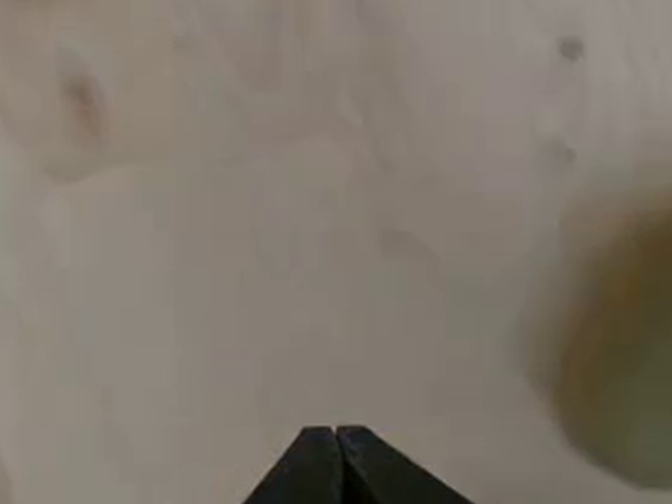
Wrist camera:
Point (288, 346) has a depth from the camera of 22cm.
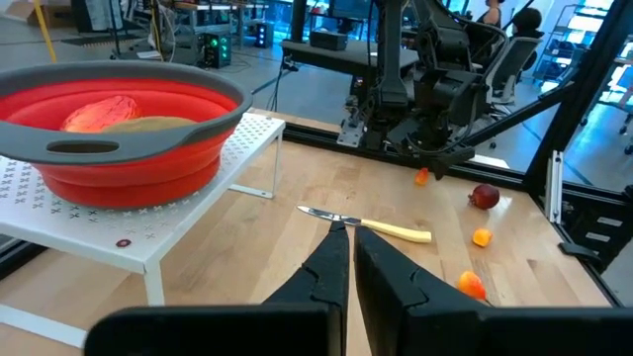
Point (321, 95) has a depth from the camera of 400cm.
